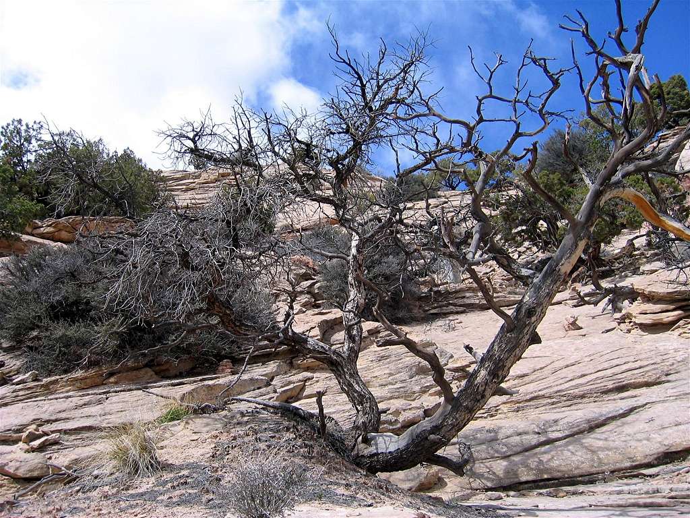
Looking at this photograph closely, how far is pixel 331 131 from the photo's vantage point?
773 cm

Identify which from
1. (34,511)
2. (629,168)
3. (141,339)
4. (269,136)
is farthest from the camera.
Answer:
(141,339)

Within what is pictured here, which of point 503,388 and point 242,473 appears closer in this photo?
point 242,473

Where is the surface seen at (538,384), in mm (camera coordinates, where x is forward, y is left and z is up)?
(8094, -2927, -1895)

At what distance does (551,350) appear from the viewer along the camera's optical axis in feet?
30.2

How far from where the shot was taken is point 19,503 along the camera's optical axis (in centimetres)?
516

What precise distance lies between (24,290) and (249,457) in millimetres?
6441

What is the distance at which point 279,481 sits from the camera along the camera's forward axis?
4.76m

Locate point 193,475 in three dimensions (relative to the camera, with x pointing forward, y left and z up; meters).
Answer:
(5.30, 1.50, -2.15)

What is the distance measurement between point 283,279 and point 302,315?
12.1 ft

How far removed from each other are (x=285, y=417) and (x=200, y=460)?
129cm

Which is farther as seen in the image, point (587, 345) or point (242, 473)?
point (587, 345)

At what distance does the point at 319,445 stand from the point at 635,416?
4049mm

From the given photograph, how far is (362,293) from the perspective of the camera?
7238mm

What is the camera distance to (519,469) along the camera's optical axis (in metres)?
6.39

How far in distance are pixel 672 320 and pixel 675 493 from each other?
4.95 meters

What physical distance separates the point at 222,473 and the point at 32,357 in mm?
4938

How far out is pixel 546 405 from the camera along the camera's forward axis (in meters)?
7.59

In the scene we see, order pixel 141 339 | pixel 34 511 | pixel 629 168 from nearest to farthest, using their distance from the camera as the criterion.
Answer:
pixel 34 511
pixel 629 168
pixel 141 339

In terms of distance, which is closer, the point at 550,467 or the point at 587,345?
the point at 550,467

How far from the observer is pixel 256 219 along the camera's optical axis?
6617 millimetres

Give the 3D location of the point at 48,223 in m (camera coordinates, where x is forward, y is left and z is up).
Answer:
(16.59, 9.23, 1.10)

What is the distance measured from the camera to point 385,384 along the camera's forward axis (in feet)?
27.4
